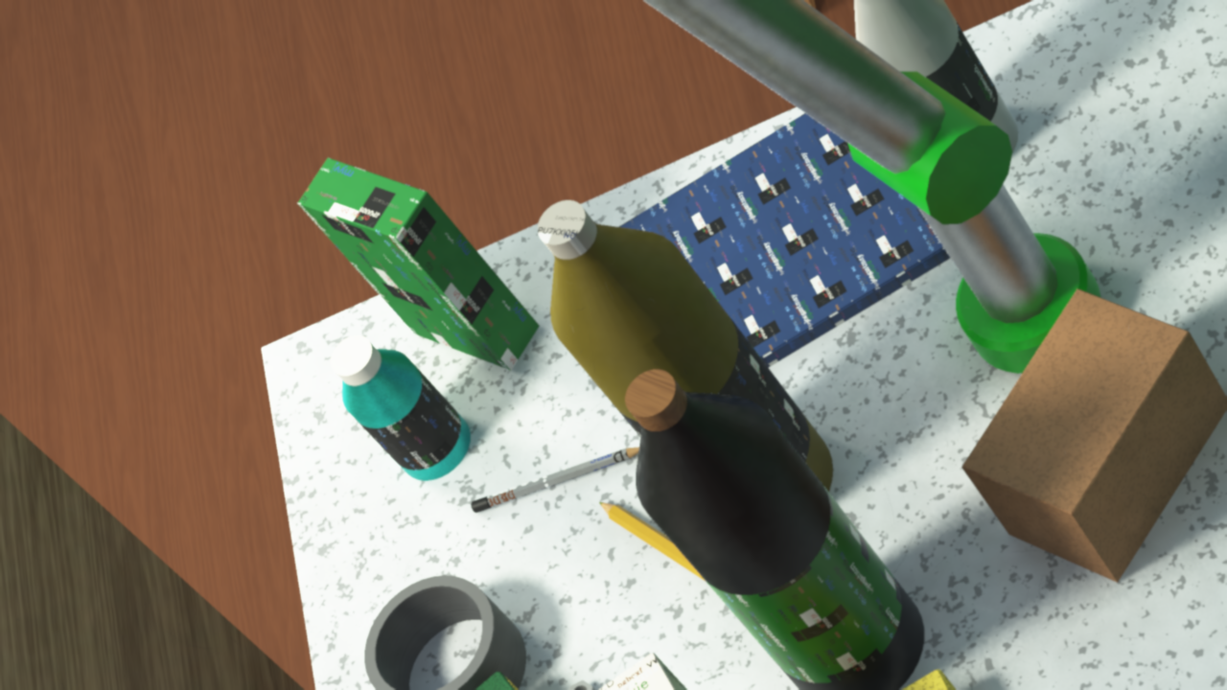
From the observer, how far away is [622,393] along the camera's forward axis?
2126 mm

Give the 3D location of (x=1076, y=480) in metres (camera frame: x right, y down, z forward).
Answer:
(0.268, 0.079, 2.086)

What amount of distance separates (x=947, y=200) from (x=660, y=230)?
0.36m

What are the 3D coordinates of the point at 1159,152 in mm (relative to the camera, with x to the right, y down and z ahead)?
(348, -122, 2293)

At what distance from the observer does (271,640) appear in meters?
3.47

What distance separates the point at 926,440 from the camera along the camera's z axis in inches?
88.72

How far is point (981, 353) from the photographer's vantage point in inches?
88.61

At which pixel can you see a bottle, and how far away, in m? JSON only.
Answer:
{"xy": [401, 408], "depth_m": 2.342}

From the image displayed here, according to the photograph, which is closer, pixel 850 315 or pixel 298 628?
pixel 850 315

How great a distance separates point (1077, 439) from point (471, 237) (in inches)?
62.82

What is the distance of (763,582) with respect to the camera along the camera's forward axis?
2.04 metres

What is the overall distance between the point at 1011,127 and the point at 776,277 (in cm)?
18.1

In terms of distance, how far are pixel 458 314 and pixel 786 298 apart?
0.713 feet

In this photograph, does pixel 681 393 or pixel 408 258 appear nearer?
pixel 681 393

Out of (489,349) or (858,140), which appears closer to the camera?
(858,140)

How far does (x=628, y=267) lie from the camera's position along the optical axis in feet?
6.79

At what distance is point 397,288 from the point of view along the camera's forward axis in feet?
7.88

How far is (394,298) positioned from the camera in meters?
2.43
